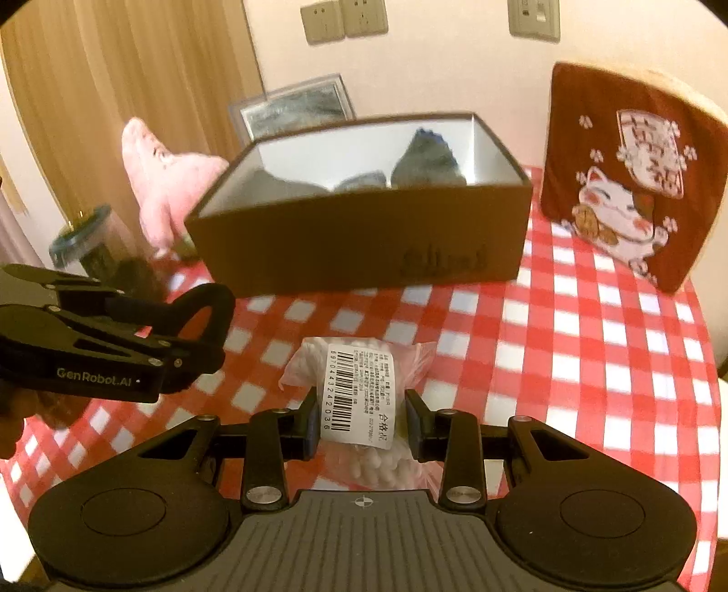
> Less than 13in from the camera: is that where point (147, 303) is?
yes
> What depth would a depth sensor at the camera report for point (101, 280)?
~12.6in
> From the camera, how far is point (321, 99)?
~21.1in
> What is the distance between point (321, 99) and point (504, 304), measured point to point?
~19.3in
